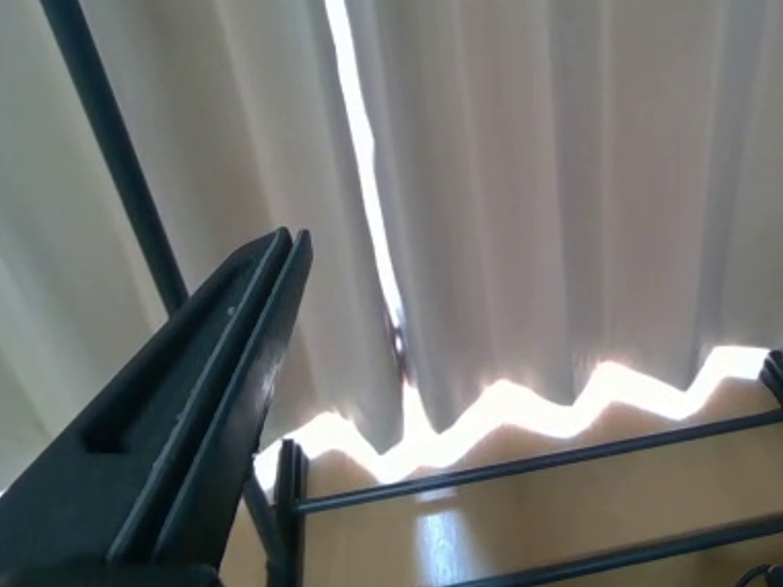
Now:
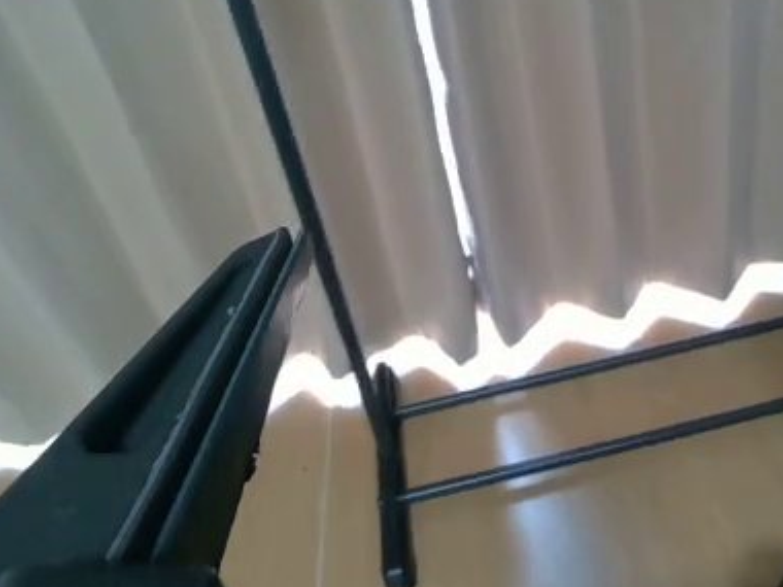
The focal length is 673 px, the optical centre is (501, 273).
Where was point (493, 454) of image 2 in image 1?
[411, 567]
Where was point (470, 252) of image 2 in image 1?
[399, 321]
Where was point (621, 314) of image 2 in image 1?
[569, 399]
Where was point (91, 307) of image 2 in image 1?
out of view
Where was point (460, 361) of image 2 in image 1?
[381, 448]
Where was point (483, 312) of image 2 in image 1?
[410, 390]
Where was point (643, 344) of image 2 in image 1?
[594, 437]
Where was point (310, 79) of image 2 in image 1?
[201, 116]
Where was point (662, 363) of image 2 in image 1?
[615, 460]
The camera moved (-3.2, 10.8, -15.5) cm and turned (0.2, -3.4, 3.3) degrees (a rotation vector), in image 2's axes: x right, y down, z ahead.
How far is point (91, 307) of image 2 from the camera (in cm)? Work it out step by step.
Same point in image 1: out of view, so can't triangulate
Depth ≈ 100.1 cm
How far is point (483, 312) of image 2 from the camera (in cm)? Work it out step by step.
Same point in image 1: (410, 390)
Lens distortion: small
Corrected for the turn = (410, 390) rotated by (-0.2, 3.4, -3.3) degrees = (457, 396)
Parallax in y = 396 - 312 = 84 px
Pixels from centre = 396 - 273 = 123 px
Depth = (focal length · move down - pixels from centre · move ahead) / parallax = (673 · 10.8 - 123 · (-15.5)) / 84 = (7268.4 - (-1906.5)) / 84 = 9174.9 / 84 = 109.2 cm
